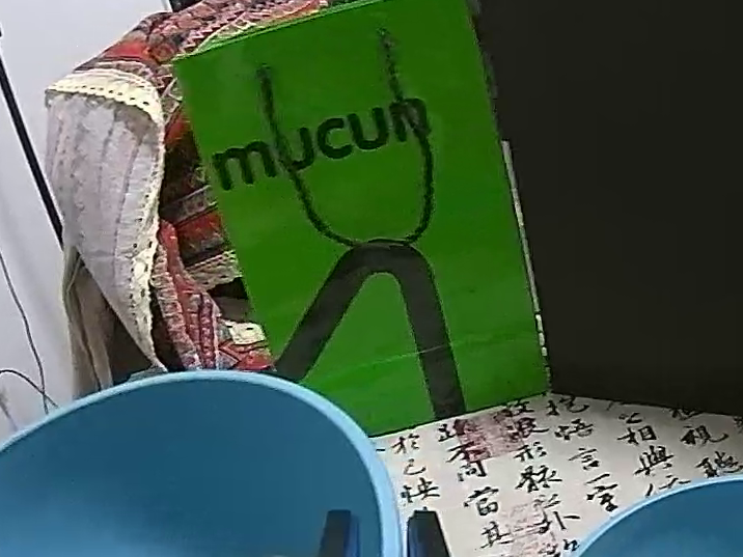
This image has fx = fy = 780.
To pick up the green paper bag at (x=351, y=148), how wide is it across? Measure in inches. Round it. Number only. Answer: 7
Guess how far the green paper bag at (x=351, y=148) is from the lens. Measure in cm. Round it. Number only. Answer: 44
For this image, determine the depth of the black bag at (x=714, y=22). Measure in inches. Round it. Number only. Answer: 13
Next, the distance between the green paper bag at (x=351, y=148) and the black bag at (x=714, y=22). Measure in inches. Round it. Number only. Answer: 8
